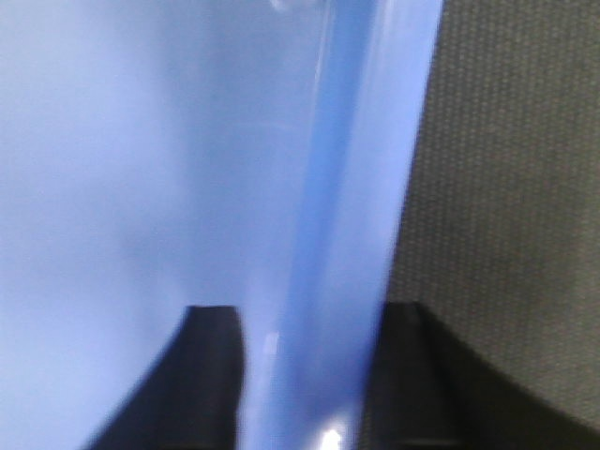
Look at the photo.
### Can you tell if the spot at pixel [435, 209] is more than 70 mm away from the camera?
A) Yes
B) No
A

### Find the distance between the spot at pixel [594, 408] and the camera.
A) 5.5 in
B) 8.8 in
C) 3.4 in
A

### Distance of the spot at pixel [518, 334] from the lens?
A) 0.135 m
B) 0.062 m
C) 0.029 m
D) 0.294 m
A

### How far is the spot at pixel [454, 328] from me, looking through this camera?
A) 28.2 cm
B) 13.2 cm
B

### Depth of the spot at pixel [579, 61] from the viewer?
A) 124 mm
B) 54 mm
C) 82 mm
A

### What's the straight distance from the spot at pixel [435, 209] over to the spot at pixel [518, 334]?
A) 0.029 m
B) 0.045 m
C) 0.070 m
B

